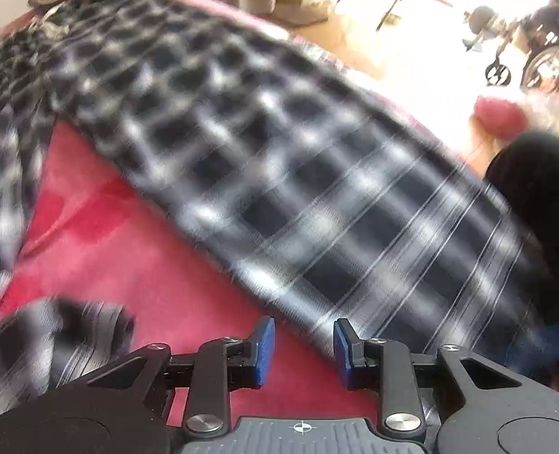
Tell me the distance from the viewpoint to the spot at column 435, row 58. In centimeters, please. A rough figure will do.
150 cm
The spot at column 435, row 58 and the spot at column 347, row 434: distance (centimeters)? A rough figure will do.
190 cm
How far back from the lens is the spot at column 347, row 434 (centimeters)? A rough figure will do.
6 cm
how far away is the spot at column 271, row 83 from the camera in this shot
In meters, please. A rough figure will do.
0.28 m
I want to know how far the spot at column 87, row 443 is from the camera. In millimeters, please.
48 mm
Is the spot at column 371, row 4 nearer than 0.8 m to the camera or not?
no
